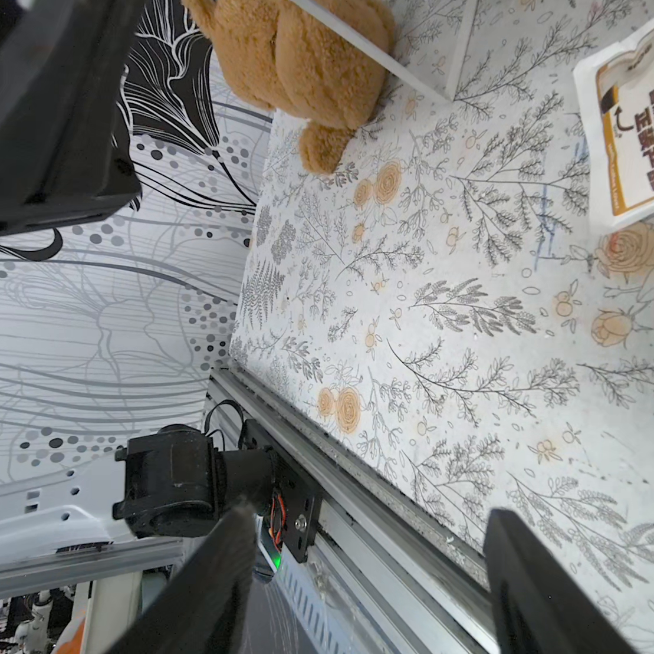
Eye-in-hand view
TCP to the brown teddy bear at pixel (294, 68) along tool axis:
13.7 in.
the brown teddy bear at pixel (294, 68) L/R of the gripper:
Left.
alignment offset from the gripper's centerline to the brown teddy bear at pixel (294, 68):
Left 2.8 in, up 4.2 in.
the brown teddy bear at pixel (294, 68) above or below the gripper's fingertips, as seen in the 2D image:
Above.
